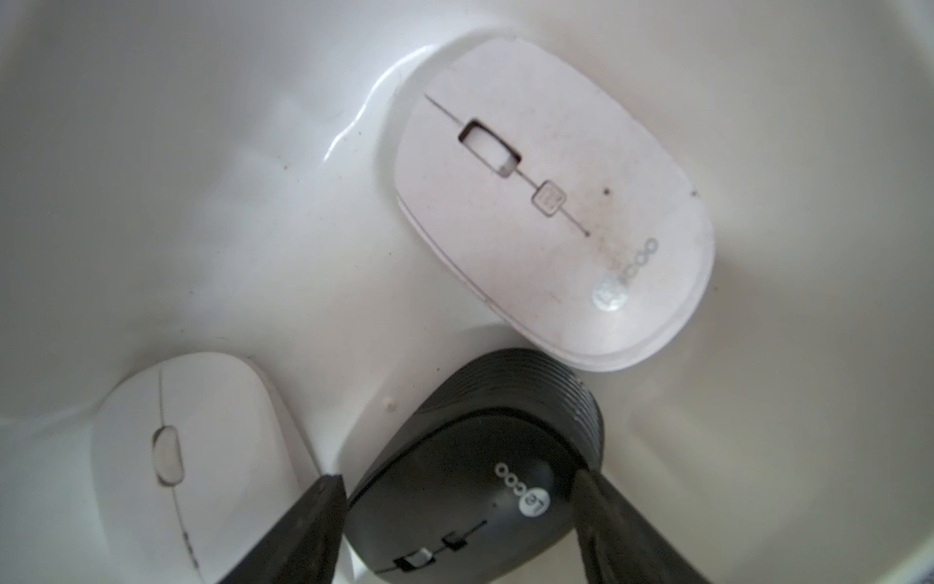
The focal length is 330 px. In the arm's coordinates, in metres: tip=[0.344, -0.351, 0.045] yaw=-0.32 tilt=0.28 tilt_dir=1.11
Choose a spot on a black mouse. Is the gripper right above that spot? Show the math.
Black mouse: at (462, 495)
Going straight down, the gripper lands at: (459, 480)
Error right in the picture ≈ 0.001 m
Error up in the picture ≈ -0.005 m
Picture right, in the arm's axes = (cos(yaw), sin(yaw)) = (cos(-0.32), sin(-0.32)) = (0.949, -0.315)
Picture up, in the arm's axes = (-sin(yaw), cos(yaw)) = (0.315, 0.949)
Move = error right · picture right + error up · picture up = 0.001 · (0.949, -0.315) + (-0.005) · (0.315, 0.949) = (-0.001, -0.005) m
New position = tip + move = (0.344, -0.351) + (-0.001, -0.005) = (0.343, -0.356) m
Distance to move = √((-0.001)² + (-0.005)²) = 0.005 m
Lined up (within 0.02 m)? 0.005 < 0.02, so yes
